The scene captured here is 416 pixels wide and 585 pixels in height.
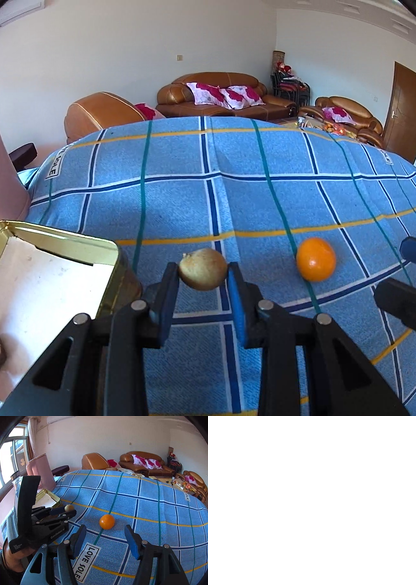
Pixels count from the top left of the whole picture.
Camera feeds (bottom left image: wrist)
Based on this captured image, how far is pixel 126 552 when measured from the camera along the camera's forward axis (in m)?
0.148

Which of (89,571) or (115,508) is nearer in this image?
(89,571)

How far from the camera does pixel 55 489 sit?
0.378 metres

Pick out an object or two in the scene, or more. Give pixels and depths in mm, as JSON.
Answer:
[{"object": "orange", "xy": [107, 521], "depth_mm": 186}]

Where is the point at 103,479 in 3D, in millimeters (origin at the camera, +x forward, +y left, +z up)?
(323, 6, 109)

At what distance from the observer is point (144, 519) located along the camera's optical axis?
20.7 cm

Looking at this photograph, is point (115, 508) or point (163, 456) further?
point (163, 456)

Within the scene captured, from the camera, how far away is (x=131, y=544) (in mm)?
80

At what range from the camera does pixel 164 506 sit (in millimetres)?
216

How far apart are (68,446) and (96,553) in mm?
2525

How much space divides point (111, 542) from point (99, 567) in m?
0.067

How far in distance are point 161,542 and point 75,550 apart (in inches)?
7.73

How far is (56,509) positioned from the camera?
177 mm

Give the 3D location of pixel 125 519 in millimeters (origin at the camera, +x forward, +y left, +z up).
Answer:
(217, -57, -39)

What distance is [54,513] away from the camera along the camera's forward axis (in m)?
0.171

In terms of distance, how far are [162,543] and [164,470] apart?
3.035 metres

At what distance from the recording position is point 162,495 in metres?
0.232

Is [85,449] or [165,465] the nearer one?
[85,449]
